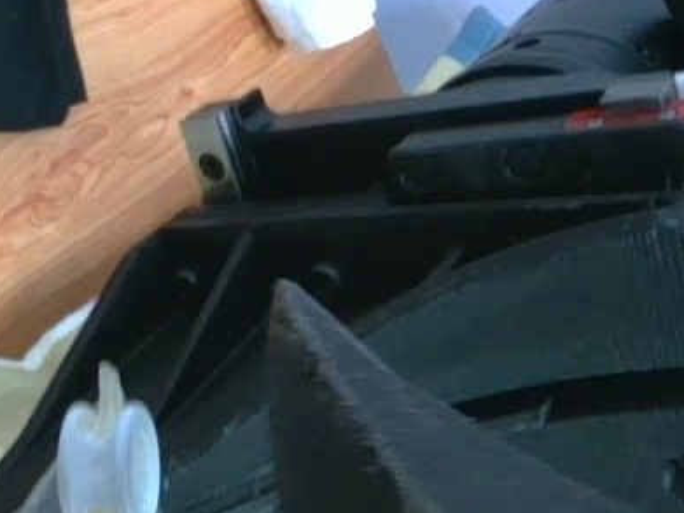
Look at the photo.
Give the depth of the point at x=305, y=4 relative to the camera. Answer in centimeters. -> 72.3 cm
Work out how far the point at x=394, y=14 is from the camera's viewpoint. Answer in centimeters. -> 91.9 cm
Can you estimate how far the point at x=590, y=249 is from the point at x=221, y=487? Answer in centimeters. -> 6.3 cm
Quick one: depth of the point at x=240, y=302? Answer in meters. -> 0.197 m
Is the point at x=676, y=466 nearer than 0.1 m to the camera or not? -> no
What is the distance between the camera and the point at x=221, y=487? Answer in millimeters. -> 172 mm
